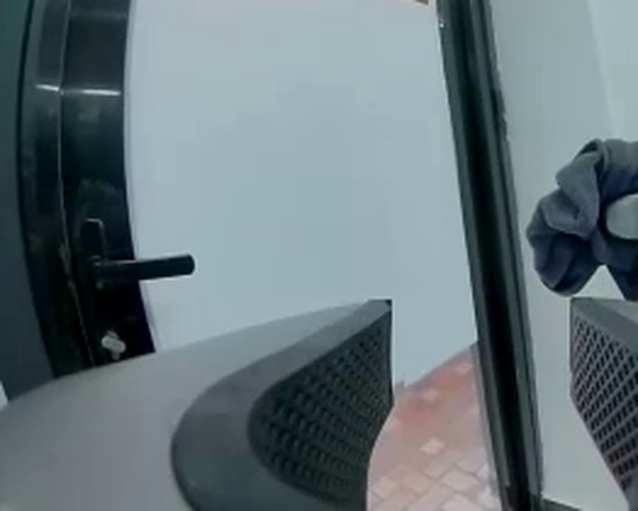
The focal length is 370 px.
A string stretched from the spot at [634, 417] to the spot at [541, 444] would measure 1148 millimeters.
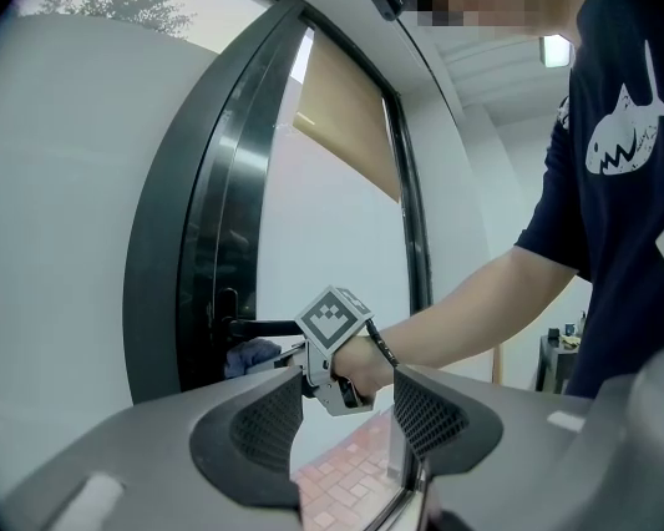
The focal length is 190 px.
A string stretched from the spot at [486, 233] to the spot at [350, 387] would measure 921 millimeters.
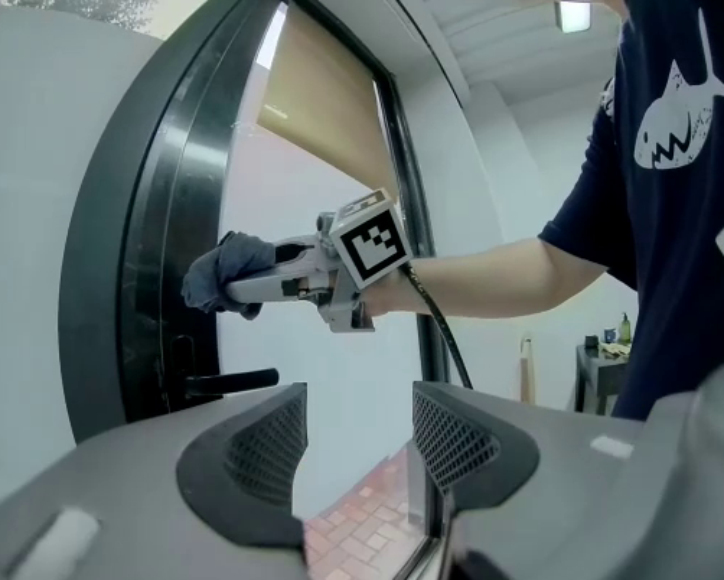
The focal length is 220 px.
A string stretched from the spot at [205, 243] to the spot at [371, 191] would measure 555 millimeters.
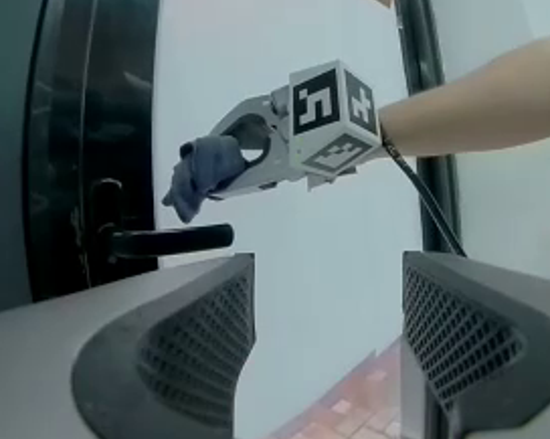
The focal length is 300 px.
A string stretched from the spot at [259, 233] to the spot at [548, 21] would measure 1420 millimeters.
